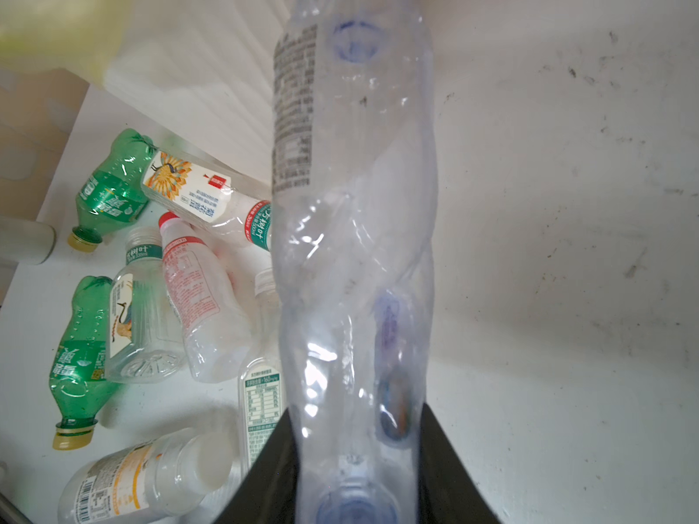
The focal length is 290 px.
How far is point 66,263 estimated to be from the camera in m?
0.455

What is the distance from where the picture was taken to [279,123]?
0.081 meters

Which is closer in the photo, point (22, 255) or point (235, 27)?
point (235, 27)

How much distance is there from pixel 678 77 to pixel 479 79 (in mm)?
136

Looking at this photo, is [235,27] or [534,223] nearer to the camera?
[235,27]

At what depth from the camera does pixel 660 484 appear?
16.3cm

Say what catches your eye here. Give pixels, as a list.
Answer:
- clear crumpled bottle (352, 226)

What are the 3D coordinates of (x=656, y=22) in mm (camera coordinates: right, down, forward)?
(236, -173, 215)

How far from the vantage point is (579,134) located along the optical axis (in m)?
0.218

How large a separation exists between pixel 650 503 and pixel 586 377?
65 mm

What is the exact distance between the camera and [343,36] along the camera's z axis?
0.074 m

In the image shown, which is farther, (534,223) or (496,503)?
(534,223)

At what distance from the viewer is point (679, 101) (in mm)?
198

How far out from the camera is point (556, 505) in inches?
7.02

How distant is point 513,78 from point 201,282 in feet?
1.057

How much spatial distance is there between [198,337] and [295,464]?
0.631ft

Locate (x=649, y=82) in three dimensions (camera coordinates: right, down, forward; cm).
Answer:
(22.2, -12.5, 20.8)

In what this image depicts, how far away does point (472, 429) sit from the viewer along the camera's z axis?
204mm
